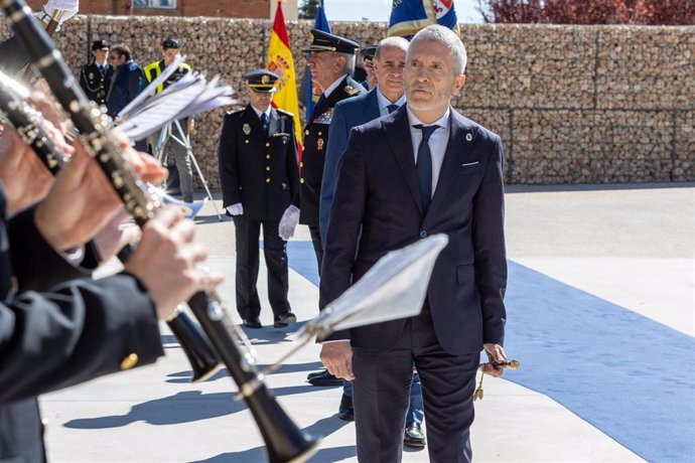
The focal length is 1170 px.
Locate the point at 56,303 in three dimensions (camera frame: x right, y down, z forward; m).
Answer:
(-0.41, 0.10, 1.63)

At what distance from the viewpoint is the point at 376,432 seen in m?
3.97

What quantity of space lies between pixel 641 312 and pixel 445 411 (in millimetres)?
5249

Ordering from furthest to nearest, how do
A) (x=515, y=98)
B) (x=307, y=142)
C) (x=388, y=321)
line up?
(x=515, y=98)
(x=307, y=142)
(x=388, y=321)

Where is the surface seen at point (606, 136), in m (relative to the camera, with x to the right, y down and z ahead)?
(4.13, -1.52, 18.66)

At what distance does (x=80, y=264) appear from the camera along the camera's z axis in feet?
6.90

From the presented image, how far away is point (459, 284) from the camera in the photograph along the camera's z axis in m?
3.96

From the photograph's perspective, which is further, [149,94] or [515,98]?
[515,98]

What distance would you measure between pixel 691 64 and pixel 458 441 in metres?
16.0

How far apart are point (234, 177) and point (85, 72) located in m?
8.01

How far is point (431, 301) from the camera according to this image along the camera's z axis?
12.8ft

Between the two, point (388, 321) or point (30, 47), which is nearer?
point (30, 47)

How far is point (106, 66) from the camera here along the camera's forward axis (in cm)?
1581

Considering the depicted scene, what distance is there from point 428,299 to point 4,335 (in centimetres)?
250

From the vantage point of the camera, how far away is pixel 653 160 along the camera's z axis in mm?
18859

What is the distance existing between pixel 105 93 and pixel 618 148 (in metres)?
8.20

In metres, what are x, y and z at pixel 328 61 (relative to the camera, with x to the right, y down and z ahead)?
(-0.11, -1.03, 7.11)

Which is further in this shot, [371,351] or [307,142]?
[307,142]

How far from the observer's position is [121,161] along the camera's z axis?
5.91 feet

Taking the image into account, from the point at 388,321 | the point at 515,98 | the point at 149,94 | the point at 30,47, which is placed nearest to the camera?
the point at 30,47

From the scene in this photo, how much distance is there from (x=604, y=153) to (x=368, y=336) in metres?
15.4

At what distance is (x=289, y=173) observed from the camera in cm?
845

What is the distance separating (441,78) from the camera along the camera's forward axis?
4047 millimetres
